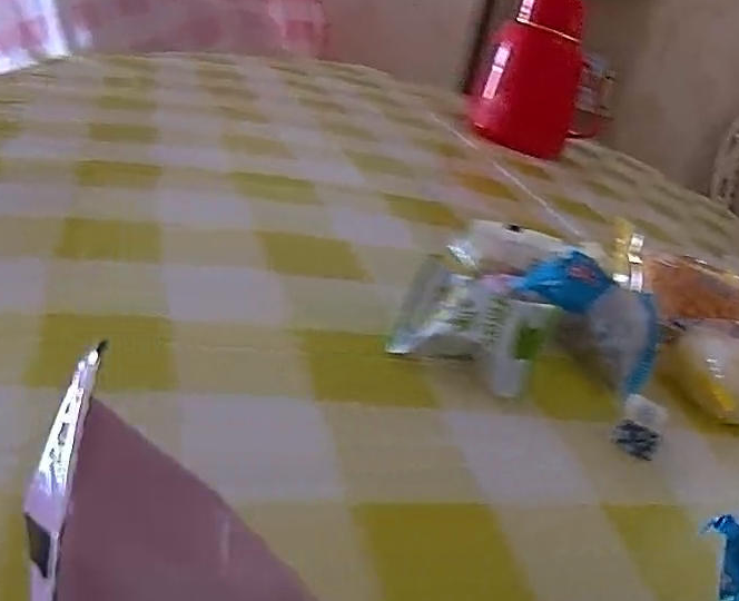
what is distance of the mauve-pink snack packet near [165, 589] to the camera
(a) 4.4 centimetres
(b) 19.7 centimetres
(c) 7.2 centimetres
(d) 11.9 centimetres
(c)
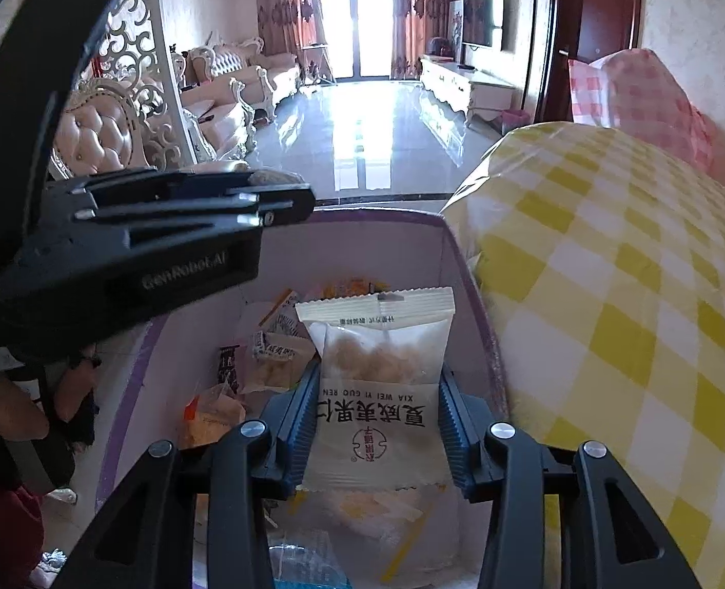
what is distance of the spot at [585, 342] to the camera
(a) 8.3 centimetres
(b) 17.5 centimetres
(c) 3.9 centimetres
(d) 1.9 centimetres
(b)
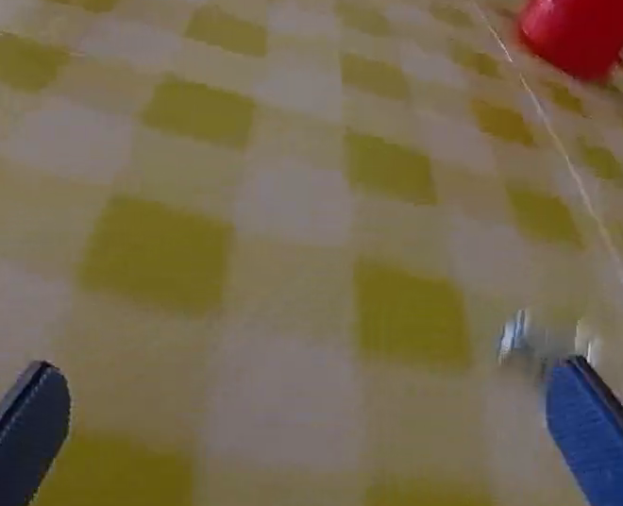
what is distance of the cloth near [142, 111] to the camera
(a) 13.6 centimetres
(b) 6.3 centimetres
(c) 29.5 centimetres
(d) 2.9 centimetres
(c)
